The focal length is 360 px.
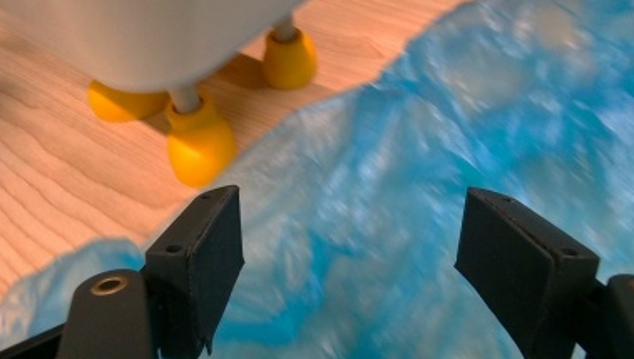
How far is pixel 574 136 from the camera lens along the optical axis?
19.8cm

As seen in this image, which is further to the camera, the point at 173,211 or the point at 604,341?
the point at 173,211

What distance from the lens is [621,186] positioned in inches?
6.99

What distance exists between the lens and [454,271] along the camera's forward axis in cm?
15.4

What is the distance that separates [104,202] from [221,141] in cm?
6.7

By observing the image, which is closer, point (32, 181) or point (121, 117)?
point (32, 181)

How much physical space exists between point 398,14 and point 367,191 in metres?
0.172

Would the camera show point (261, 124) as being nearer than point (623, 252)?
No

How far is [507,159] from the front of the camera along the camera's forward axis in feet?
0.622

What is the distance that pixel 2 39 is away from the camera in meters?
0.282

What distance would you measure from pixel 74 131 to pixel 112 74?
108 millimetres

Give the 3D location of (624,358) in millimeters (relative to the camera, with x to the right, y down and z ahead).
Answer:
(45, 26, 52)

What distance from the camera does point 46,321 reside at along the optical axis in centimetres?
14.6

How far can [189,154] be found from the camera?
0.183 meters

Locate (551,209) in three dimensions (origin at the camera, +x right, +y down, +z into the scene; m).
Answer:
(0.111, 0.014, 0.171)

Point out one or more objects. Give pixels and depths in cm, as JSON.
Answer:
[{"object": "blue bag", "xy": [434, 177], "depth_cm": 18.4}]

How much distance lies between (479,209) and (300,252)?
0.091 meters

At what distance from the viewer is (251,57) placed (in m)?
0.254
